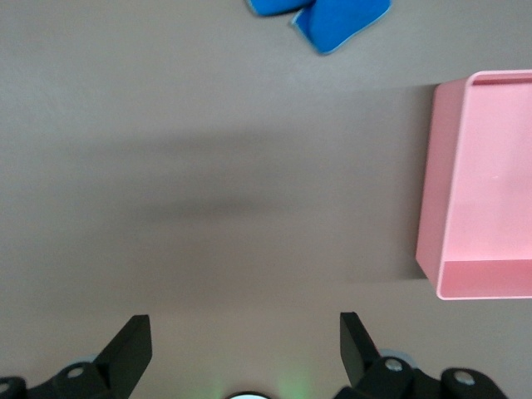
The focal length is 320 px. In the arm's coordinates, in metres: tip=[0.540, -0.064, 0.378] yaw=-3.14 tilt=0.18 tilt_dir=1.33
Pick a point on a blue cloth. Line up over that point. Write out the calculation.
Blue cloth: at (327, 22)
Spot straight below the gripper: (268, 170)
Error right in the picture ≈ 0.083 m
Error up in the picture ≈ 0.210 m
Picture right, in the arm's axes = (cos(yaw), sin(yaw)) = (cos(-3.14), sin(-3.14)) = (-1.000, -0.002)
Picture up, in the arm's axes = (-sin(yaw), cos(yaw)) = (0.002, -1.000)
Move = error right × picture right + error up × picture up = 0.083 × (-1.000, -0.002) + 0.210 × (0.002, -1.000) = (-0.083, -0.210) m
Target = tip + move = (0.540, -0.064) + (-0.083, -0.210) = (0.457, -0.274) m
Length of the move = √((-0.083)² + (-0.210)²) = 0.226 m
Lined up already (within 0.02 m)? 0.226 ≥ 0.02, so no
